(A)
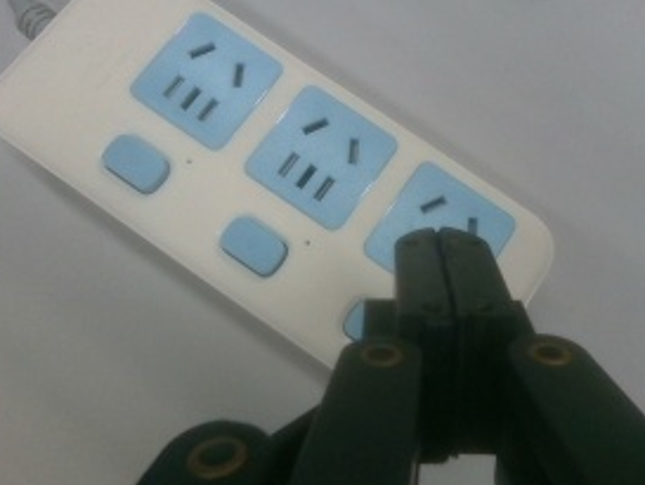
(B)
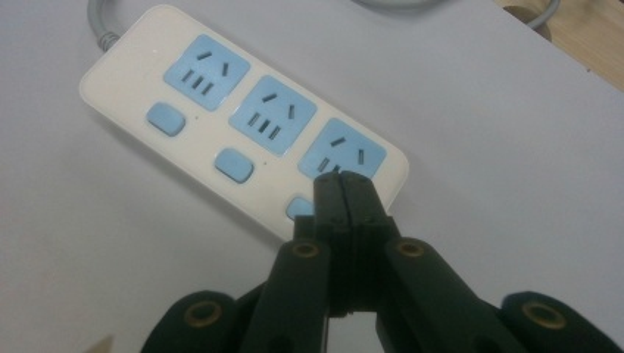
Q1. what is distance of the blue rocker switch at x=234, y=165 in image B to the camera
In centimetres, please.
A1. 15.5 cm.

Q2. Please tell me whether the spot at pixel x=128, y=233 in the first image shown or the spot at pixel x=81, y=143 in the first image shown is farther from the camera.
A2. It's the spot at pixel x=128, y=233 in the first image shown.

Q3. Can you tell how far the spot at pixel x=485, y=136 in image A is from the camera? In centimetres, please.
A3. About 18.1 cm from the camera.

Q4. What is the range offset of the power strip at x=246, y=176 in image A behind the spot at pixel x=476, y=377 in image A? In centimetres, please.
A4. Around 7.5 cm, I think.

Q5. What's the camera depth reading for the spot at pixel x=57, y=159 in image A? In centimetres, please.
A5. Depth: 15.8 cm.

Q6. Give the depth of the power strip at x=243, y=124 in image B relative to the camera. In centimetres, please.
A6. Roughly 16.1 cm.

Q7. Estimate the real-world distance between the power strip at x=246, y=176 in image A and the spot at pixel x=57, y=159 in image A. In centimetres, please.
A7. About 5.4 cm apart.

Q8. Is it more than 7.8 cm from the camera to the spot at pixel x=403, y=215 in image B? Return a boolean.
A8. True

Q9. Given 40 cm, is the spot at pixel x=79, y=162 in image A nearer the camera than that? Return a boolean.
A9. True

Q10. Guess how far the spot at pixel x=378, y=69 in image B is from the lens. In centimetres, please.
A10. 20.7 cm from the camera.

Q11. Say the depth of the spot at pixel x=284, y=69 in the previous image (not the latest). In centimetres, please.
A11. Around 15.9 cm.

